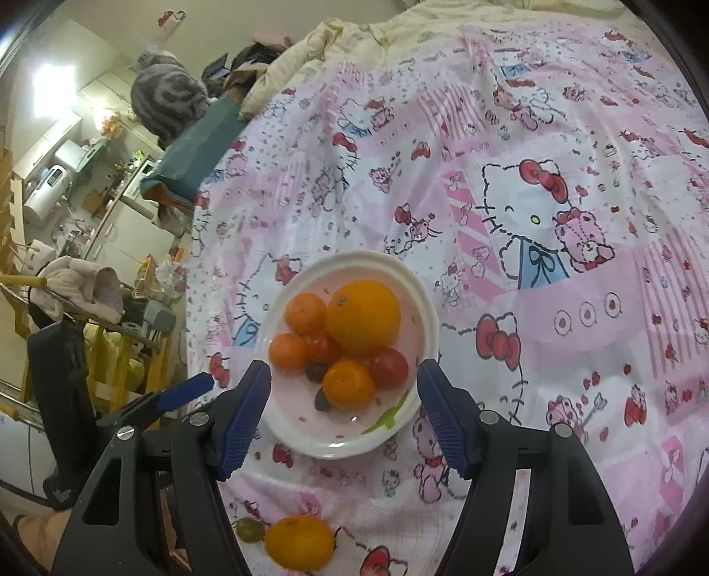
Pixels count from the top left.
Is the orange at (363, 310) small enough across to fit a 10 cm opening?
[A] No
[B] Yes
[B] Yes
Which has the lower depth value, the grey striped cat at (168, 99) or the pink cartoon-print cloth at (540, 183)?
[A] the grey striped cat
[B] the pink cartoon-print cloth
[B] the pink cartoon-print cloth
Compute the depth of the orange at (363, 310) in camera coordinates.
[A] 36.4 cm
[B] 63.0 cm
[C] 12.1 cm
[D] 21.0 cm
[D] 21.0 cm
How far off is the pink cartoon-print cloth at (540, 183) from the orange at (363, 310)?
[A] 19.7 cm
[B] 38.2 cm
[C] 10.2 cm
[A] 19.7 cm
